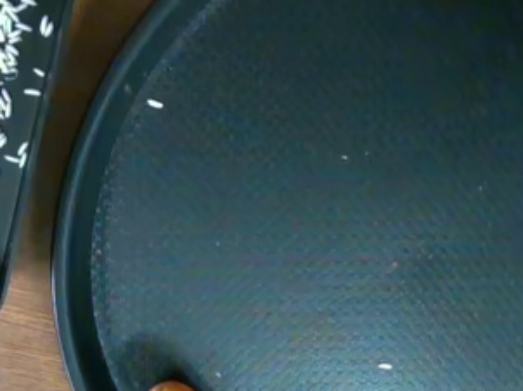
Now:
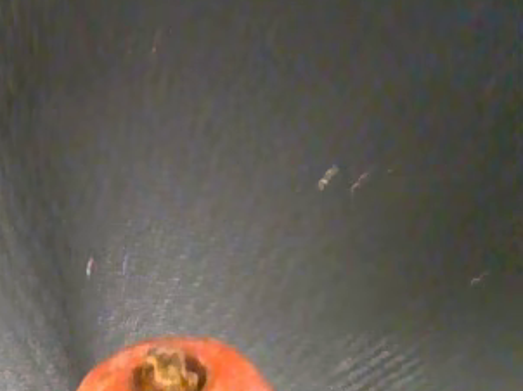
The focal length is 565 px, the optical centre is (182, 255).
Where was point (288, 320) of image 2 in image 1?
[348, 245]
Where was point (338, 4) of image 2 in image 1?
[325, 55]
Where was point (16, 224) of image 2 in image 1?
[177, 226]
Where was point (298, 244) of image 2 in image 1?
[341, 198]
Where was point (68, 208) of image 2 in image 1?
[202, 211]
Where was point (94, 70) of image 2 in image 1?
[197, 138]
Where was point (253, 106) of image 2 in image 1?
[290, 128]
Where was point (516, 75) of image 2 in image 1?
[467, 51]
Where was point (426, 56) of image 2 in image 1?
[394, 63]
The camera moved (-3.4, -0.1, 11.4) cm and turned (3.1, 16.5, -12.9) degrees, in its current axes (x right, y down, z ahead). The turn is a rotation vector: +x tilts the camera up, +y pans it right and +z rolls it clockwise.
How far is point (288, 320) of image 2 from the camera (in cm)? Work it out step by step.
In image 1: (348, 245)
Lens distortion: small
Corrected for the turn = (348, 245) rotated by (-3.1, -16.5, 12.9) degrees = (177, 293)
Parallax in x = 177 − 288 = -111 px
Pixels from centre = 177 − 182 = -5 px
Depth = (focal length × move right − pixels from centre × move ahead) / parallax = (565 × (-3.4) − (-5) × 11.4) / (-111) = (-1921 − (-57)) / (-111) = -1864 / (-111) = 16.8 cm
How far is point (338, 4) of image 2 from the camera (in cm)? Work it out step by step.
In image 1: (325, 55)
Lens distortion: small
Corrected for the turn = (325, 55) rotated by (-3.1, -16.5, 12.9) degrees = (195, 113)
Parallax in x = 195 − 338 = -143 px
Pixels from centre = 195 − 182 = 13 px
Depth = (focal length × move right − pixels from centre × move ahead) / parallax = (565 × (-3.4) − 13 × 11.4) / (-143) = (-1921 − 148.2) / (-143) = -2069.2 / (-143) = 14.5 cm
